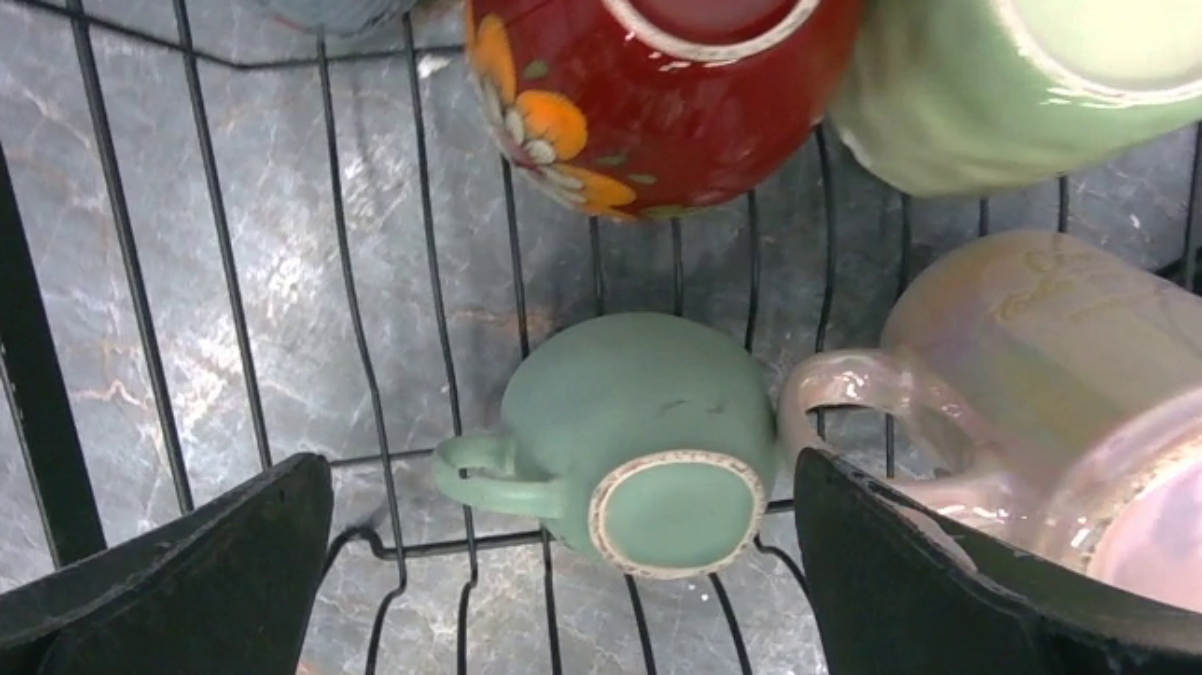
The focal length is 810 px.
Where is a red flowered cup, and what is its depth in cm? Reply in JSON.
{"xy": [663, 32], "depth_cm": 17.3}
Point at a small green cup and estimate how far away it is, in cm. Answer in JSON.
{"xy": [629, 454], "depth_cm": 22.0}
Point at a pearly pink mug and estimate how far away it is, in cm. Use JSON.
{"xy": [1130, 424], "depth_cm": 17.0}
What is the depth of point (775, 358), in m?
0.309
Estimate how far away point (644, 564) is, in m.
0.228
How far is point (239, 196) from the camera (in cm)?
28.0
